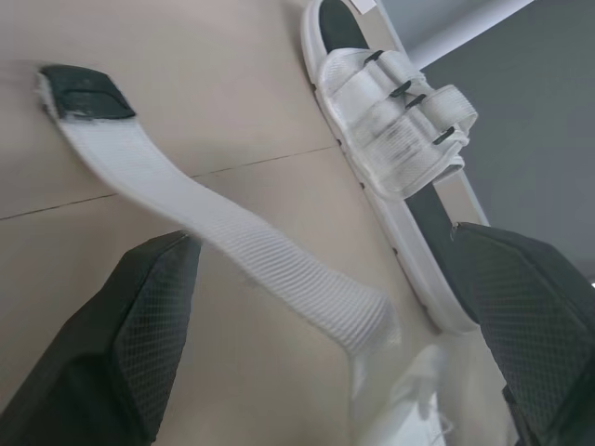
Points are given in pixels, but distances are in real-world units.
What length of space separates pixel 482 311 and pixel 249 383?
0.216ft

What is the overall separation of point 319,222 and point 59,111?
4.59 inches

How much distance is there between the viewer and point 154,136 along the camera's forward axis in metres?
0.117

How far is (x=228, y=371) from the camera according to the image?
101 mm

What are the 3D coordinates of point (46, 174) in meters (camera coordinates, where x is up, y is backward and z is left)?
(0.011, -0.087, 0.060)

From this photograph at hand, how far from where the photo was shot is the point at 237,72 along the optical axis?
17.5 cm

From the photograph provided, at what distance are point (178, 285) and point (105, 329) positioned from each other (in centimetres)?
2.5

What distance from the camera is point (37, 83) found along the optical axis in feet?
0.308

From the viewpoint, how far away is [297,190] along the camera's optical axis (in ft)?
0.580

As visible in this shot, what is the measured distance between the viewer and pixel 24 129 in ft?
0.286

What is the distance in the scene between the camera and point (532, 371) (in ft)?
0.218

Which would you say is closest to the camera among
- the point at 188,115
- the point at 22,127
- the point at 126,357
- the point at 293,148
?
the point at 126,357

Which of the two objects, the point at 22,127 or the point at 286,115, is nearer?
the point at 22,127

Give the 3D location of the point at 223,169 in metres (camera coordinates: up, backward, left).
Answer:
(0.020, -0.140, 0.028)

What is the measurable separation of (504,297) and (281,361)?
71 millimetres

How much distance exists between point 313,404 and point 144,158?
9.7 centimetres

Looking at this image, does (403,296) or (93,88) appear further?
(403,296)

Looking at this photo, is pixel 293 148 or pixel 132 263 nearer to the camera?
pixel 132 263

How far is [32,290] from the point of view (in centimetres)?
7.3

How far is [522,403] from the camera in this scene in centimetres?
7.0

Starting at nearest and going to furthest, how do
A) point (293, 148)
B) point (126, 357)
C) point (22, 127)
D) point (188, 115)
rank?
point (126, 357) < point (22, 127) < point (188, 115) < point (293, 148)

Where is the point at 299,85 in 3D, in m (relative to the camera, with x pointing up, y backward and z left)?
(0.085, -0.230, -0.001)

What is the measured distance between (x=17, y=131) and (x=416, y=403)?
0.192m
